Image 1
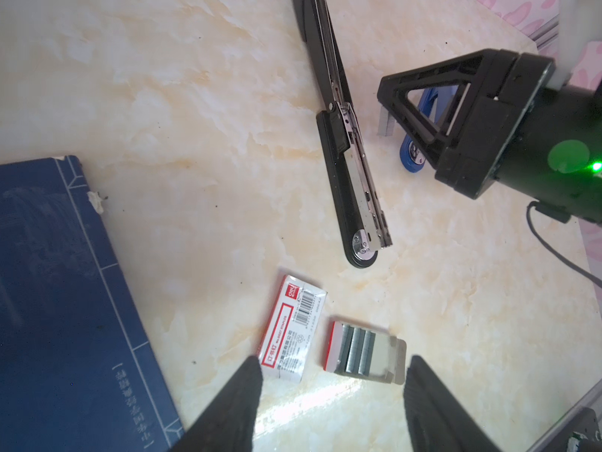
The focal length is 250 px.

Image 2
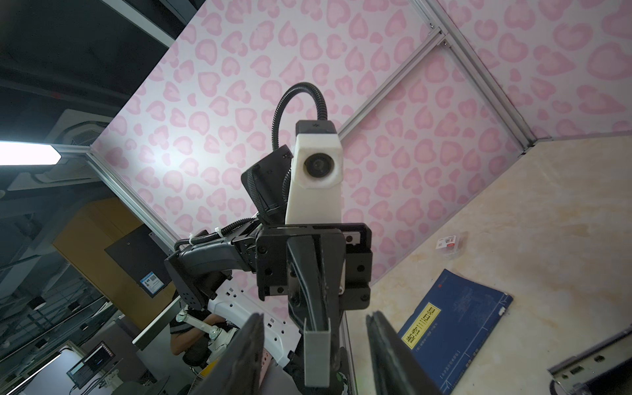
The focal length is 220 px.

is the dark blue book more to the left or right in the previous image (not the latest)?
Left.
